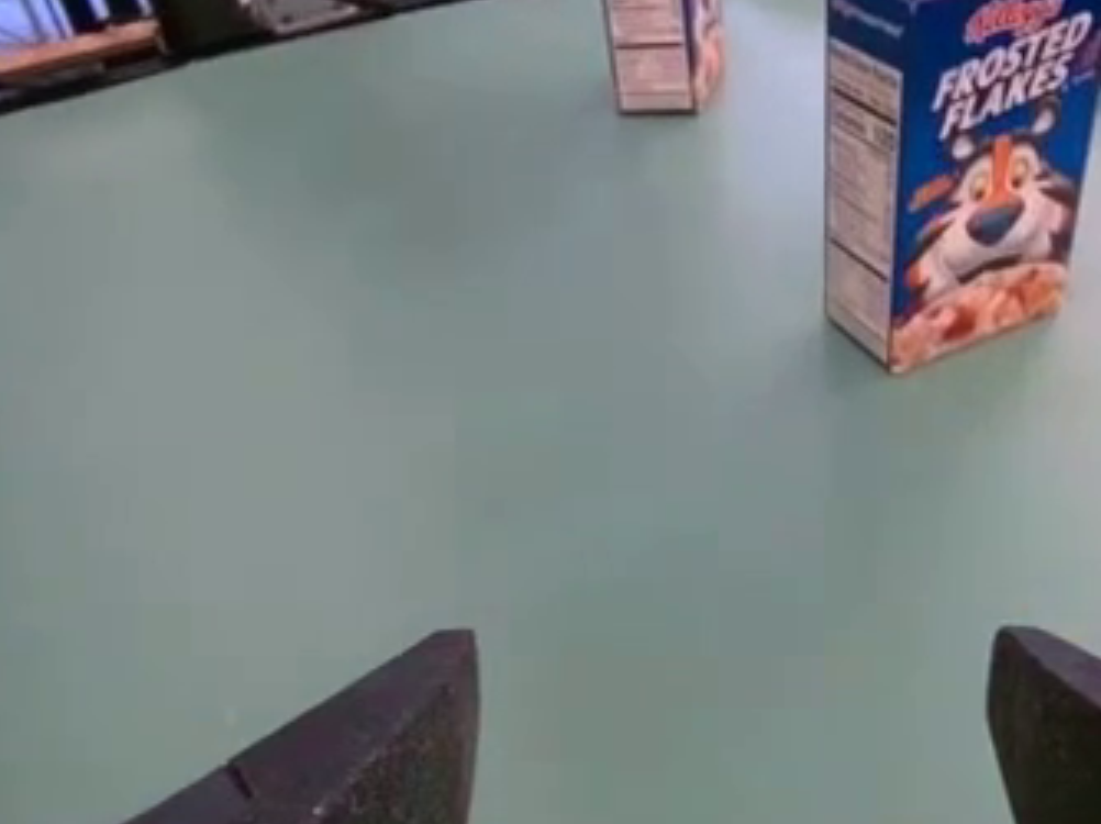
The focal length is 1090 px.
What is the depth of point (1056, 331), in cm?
37.9
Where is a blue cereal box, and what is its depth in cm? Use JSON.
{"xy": [970, 18], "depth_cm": 29.9}
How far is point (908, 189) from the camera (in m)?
0.328
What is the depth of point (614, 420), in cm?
36.7
